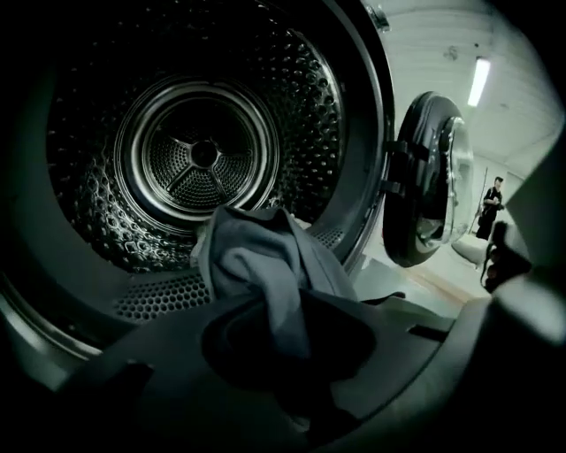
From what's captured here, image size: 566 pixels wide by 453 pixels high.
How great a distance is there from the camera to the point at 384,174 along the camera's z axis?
0.188m

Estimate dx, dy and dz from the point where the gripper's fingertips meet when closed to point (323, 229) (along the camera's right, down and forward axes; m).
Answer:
(0.062, -0.046, 0.120)

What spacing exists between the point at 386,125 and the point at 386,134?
1.4 cm

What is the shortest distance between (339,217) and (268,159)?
426 mm

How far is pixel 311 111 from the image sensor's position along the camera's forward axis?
1.053ft

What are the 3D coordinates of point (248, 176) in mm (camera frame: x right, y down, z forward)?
(-146, -202, 523)

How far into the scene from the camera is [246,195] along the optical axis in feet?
1.760

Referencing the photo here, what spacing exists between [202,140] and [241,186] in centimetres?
22.6

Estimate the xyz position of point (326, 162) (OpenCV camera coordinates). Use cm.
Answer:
(12.9, -18.9, 36.7)

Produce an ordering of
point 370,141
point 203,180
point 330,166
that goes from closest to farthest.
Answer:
point 370,141
point 330,166
point 203,180

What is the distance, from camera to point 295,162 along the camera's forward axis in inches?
18.67

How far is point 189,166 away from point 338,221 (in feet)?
1.576

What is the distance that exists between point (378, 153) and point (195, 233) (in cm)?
54.8

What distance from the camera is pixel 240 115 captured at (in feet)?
1.317

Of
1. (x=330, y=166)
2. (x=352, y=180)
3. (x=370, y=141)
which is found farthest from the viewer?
(x=330, y=166)

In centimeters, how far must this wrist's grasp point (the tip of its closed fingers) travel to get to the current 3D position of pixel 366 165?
21.7

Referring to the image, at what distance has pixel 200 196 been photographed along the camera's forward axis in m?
0.438

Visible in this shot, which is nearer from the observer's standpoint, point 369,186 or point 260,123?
point 369,186

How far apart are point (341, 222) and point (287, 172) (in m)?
0.372

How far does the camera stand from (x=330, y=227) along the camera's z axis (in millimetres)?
226

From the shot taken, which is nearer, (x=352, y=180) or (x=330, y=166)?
(x=352, y=180)

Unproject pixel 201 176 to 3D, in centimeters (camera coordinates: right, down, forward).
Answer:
(-29.1, -17.3, 41.3)

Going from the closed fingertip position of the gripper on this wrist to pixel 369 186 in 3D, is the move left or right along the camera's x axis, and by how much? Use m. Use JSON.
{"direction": "right", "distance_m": 0.133}

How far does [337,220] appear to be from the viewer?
22.6 cm

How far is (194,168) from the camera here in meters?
0.388

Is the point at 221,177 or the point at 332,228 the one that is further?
the point at 221,177
